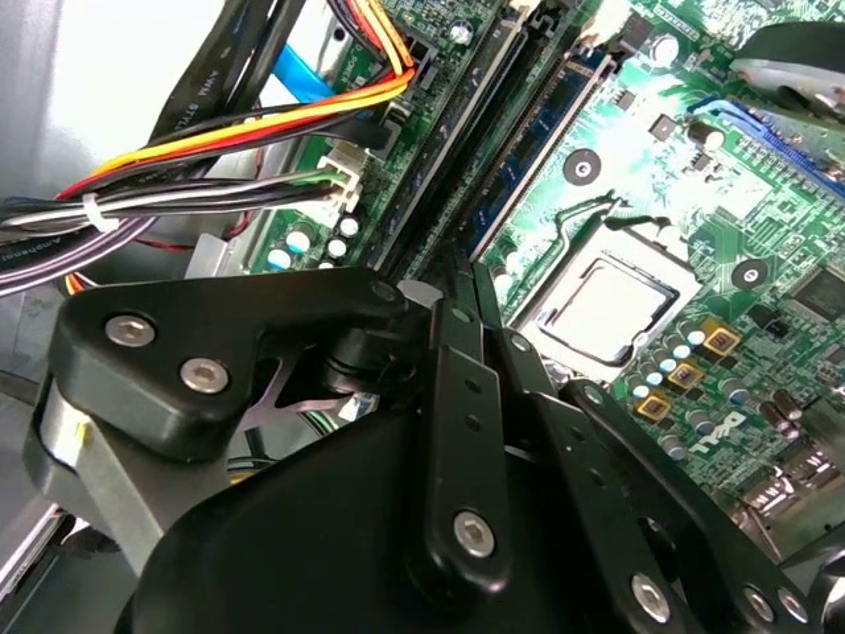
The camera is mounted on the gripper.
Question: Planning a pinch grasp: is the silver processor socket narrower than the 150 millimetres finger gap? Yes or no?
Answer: Yes

